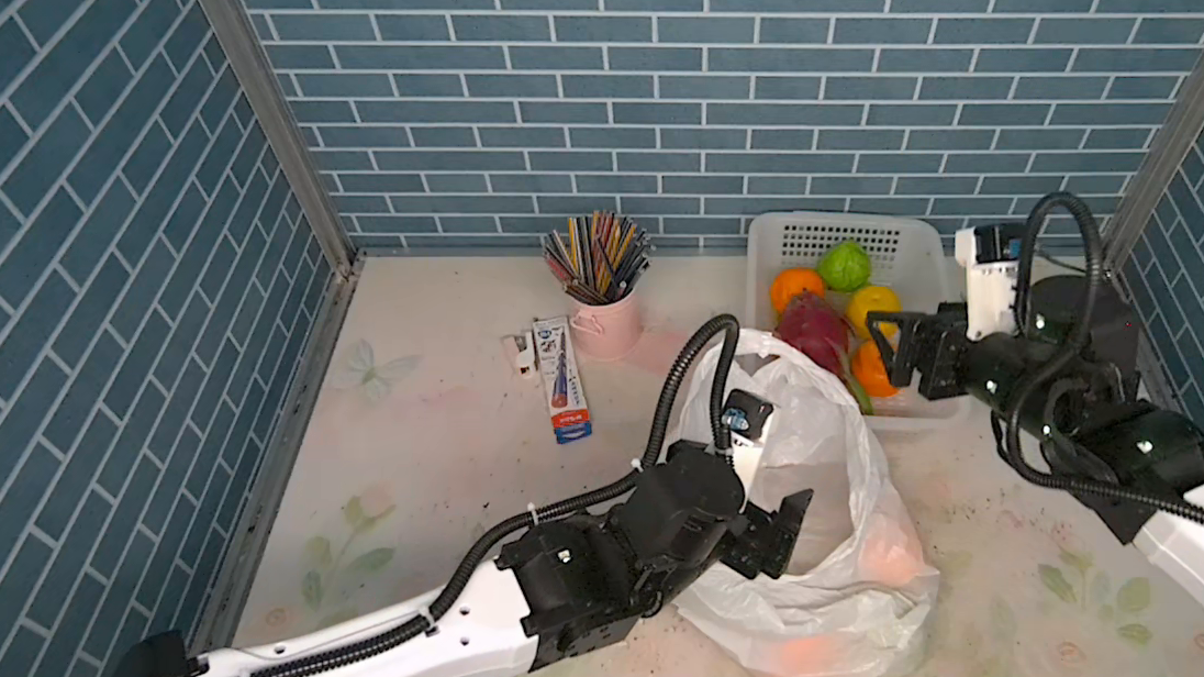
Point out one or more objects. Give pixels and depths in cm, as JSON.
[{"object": "colored pencils bundle", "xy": [597, 257], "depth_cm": 105.5}, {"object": "small white eraser box", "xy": [521, 357], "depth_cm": 108.4}, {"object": "toothpaste box", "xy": [560, 370], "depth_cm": 107.9}, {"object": "pink pencil cup", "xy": [609, 331], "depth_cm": 105.0}]
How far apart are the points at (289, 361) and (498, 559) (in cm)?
75.5
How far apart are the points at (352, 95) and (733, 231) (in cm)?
56.5
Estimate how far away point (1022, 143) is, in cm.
111.8
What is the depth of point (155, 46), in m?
0.851
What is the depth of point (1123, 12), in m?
0.978
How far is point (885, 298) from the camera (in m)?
1.080
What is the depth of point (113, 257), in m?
0.782
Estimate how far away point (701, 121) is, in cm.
109.4
